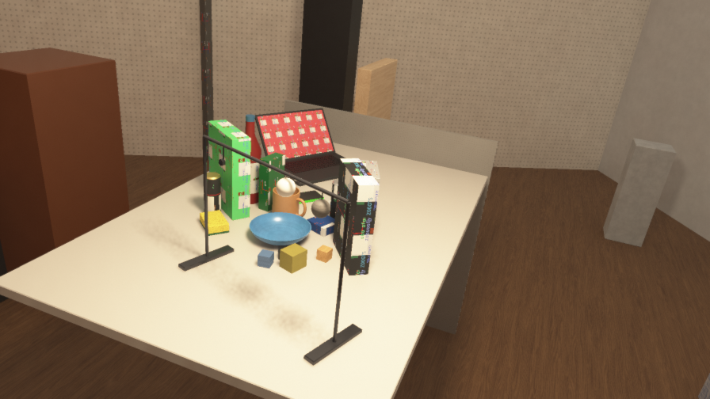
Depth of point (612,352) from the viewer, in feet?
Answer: 8
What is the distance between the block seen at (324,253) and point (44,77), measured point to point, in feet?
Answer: 5
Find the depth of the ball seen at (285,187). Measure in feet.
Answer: 4
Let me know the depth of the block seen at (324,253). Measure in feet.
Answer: 5
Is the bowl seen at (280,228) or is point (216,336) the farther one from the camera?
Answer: bowl seen at (280,228)
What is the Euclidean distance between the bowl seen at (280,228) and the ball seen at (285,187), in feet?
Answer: 2
